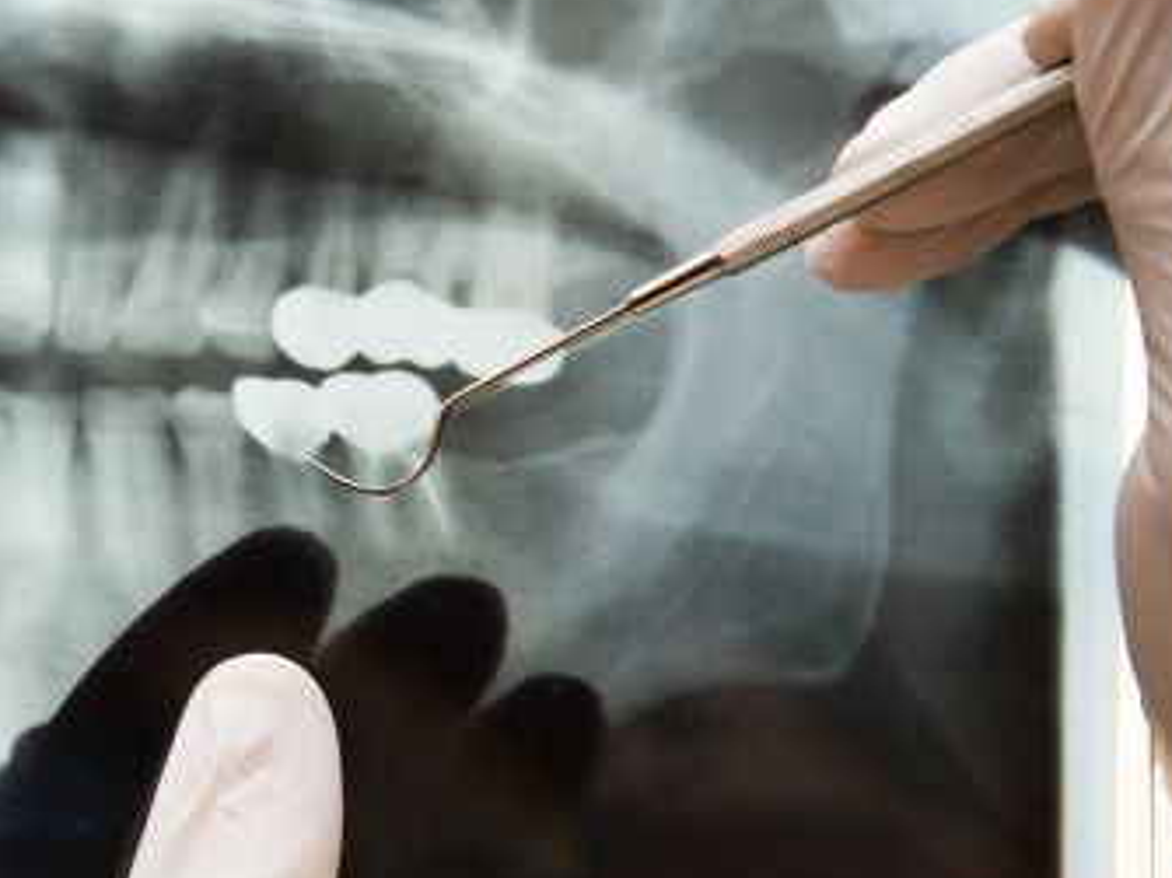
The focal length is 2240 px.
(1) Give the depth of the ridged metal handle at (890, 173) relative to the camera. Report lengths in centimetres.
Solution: 26.8 cm.
